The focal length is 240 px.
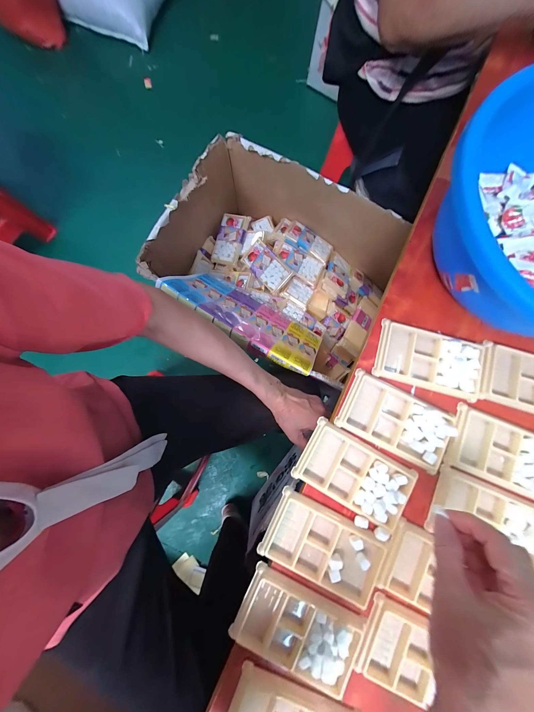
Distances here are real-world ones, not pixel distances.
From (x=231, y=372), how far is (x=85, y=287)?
206 mm

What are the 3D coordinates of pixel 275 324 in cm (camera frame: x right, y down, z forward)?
(1.8, -7.1, 53.5)

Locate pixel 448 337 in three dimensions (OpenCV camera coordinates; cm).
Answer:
(23.9, -2.4, 31.5)

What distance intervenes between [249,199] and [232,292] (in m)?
0.271

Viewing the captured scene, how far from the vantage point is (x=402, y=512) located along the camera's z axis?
0.287 m

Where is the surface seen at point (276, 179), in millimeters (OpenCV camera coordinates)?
(21, -408, 549)

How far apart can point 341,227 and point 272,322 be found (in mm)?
291

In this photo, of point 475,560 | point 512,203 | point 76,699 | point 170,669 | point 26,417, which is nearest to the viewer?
point 26,417

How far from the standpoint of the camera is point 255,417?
460mm

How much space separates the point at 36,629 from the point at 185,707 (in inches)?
14.75

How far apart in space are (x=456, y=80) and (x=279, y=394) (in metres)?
0.690

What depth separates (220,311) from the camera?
1.587 feet

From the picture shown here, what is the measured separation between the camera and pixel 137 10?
3.329 ft

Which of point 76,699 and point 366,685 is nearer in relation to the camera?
point 366,685

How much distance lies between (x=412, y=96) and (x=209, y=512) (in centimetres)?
130.4

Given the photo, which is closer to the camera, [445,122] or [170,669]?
[170,669]

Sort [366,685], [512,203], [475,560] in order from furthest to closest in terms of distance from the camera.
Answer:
[512,203] → [366,685] → [475,560]

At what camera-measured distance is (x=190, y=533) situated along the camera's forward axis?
913 millimetres

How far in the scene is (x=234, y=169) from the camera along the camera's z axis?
1.842ft

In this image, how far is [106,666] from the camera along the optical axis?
0.375m

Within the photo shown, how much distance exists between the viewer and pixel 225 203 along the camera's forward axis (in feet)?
2.083

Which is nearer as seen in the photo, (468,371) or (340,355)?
(468,371)

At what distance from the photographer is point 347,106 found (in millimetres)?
554
